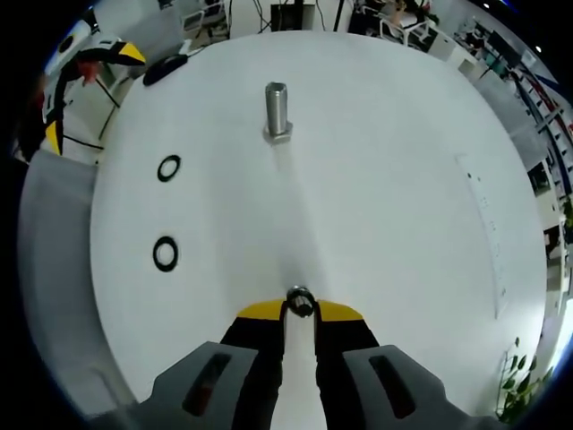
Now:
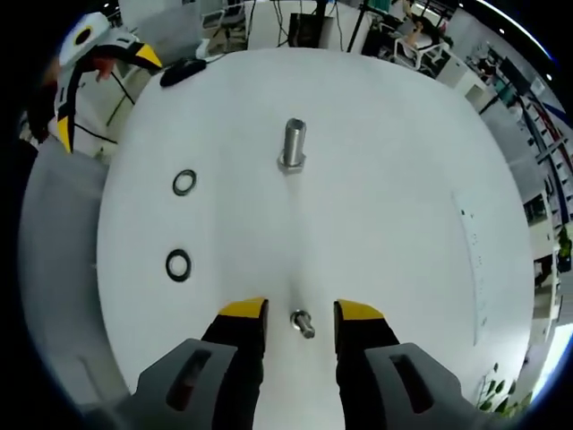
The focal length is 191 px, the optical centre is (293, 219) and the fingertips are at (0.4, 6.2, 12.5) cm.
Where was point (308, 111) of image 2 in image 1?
[294, 85]
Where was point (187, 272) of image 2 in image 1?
[174, 260]
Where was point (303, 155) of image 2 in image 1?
[289, 122]
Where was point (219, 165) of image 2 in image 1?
[203, 146]
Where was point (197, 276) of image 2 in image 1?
[185, 264]
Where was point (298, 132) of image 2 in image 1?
[279, 93]
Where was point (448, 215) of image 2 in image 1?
[453, 181]
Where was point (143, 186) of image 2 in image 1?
[130, 179]
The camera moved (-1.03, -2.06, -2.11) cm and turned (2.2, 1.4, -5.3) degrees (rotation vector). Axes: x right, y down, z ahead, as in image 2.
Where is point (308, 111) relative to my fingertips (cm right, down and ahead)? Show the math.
Match in image 1: (294, 85)
Lens distortion: too large to triangulate
Estimated depth ≈ 25.1 cm
Right of the camera ≈ 2.2 cm
Down from the camera ≈ -16.0 cm
From the fingertips = (right, down, depth) - fingertips = (2.2, -16.0, 25.1) - (0.4, 6.2, 12.5) = (1.8, -22.2, 12.6) cm
Is that point where the fingertips would close? no
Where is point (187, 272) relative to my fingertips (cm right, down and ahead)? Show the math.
Match in image 1: (174, 260)
Lens distortion: too large to triangulate
Estimated depth ≈ 17.0 cm
Right of the camera ≈ -11.0 cm
Down from the camera ≈ 5.5 cm
From the fingertips = (right, down, depth) - fingertips = (-11.0, 5.5, 17.0) - (0.4, 6.2, 12.5) = (-11.4, -0.7, 4.5) cm
Is that point where the fingertips would close? no
